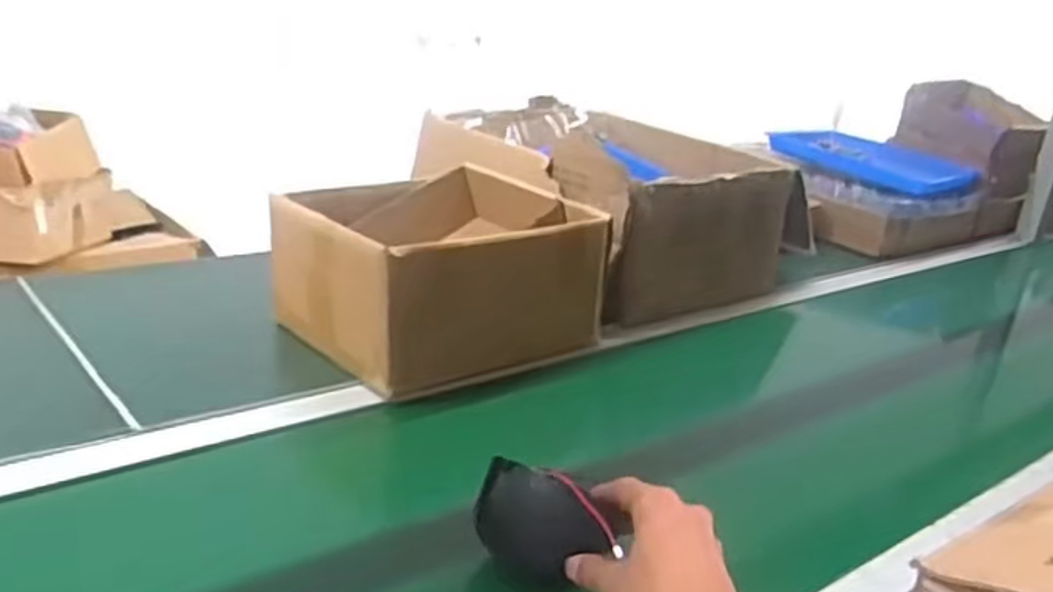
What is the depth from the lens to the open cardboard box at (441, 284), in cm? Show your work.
Edges: (273, 307), (609, 253)
True span across the view: about 36.1 cm
Apparent span = sqrt((609 - 273)^2 + (307 - 253)^2) = 340 px
Focal length: about 910 px
Depth = focal length * true span / apparent span = 910 * 36.1 / 340 = 96.6 cm
